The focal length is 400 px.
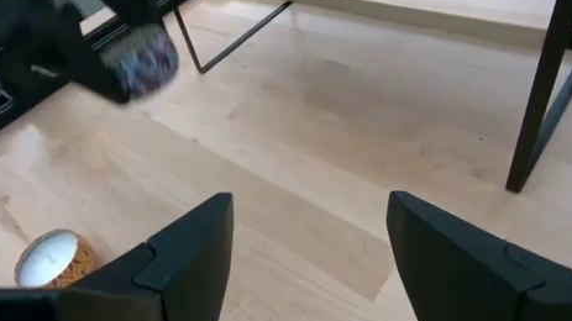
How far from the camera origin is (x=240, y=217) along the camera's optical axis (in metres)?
0.370

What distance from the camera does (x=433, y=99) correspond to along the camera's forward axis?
16.50 inches

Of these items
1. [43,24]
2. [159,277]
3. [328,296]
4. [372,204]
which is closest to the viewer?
[159,277]

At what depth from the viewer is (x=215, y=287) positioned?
0.087 m

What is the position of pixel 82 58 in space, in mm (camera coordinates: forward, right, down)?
(248, -131, -65)

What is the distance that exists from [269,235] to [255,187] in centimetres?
5.8

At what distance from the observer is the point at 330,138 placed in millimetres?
413

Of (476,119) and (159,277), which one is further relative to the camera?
(476,119)

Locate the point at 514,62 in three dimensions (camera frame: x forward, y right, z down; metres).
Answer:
(0.428, 0.243, -0.105)

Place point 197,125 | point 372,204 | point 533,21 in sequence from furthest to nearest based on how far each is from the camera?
point 197,125, point 372,204, point 533,21

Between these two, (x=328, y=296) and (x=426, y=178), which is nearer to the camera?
(x=328, y=296)

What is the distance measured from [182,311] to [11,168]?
21.30 inches

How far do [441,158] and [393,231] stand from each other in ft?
0.946

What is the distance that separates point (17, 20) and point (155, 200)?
23.7 cm

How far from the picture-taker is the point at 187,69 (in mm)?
559

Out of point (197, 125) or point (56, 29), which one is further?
point (197, 125)

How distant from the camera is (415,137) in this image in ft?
1.282

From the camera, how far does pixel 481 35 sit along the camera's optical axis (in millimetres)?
253

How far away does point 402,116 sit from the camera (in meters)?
0.411

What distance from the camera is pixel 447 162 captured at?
363 mm

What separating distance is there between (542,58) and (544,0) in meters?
0.042

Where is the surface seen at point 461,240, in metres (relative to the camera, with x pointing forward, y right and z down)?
(0.076, 0.032, 0.015)

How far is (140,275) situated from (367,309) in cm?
26.2
